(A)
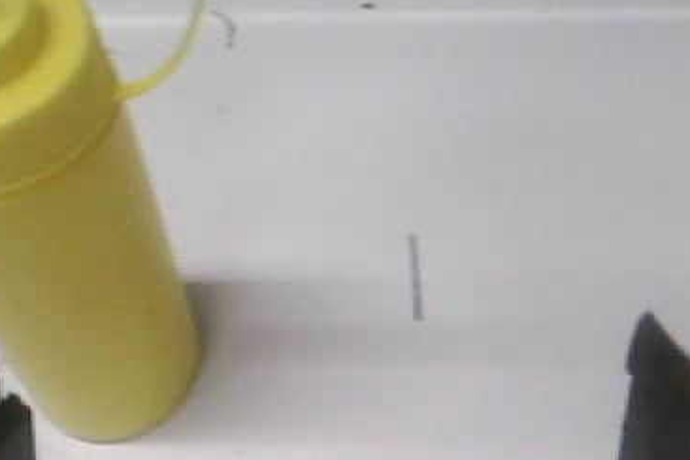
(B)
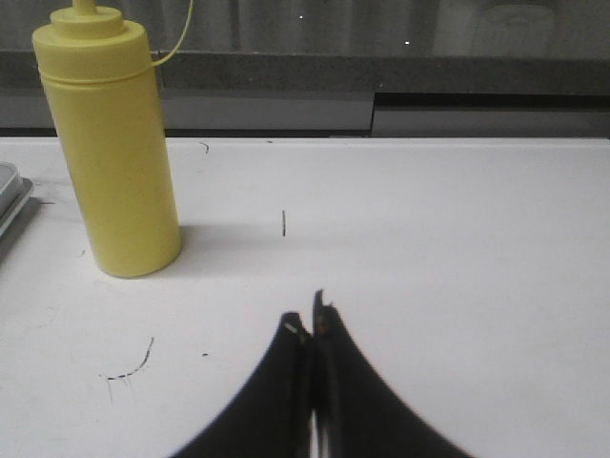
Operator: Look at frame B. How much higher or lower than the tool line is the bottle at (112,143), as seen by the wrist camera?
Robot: Up 0.014 metres
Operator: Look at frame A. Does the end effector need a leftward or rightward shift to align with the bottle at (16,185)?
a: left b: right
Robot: a
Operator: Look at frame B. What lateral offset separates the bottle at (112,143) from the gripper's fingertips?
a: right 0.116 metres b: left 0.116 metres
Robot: b
